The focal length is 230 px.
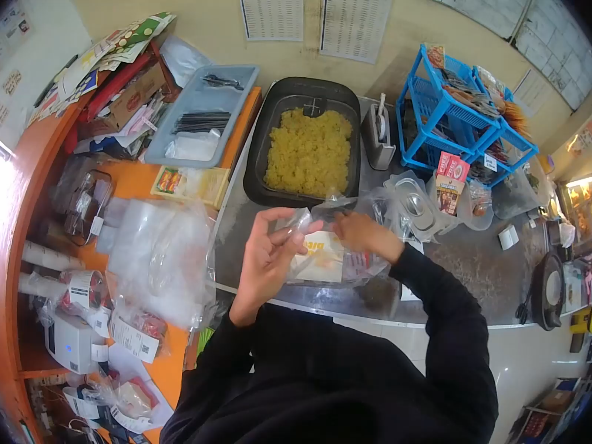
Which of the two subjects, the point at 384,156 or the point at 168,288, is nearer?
the point at 168,288

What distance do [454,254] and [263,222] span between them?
0.631 metres

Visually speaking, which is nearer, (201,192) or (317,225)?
(317,225)

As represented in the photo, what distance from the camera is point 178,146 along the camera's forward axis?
0.667 m

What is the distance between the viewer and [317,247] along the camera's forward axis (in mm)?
481

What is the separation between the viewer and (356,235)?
0.396 m

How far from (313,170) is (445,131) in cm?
45.1

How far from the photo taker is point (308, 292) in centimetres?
57.4

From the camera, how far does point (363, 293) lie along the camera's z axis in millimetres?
563

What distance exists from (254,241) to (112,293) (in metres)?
0.473

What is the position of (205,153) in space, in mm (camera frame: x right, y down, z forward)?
(-277, -211, 640)

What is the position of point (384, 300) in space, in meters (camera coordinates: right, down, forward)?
(0.239, 0.210, 0.554)

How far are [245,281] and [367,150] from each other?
58.7 centimetres

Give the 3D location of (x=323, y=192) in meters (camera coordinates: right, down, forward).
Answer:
(0.072, -0.079, 0.602)

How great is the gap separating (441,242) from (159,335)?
0.867 meters

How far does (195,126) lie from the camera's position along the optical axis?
67.0cm

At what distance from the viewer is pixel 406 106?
0.717m

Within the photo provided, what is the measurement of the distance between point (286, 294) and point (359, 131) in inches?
21.79

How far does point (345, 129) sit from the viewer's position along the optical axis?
26.74 inches

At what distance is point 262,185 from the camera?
59.1cm

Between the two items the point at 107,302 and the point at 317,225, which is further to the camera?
the point at 107,302
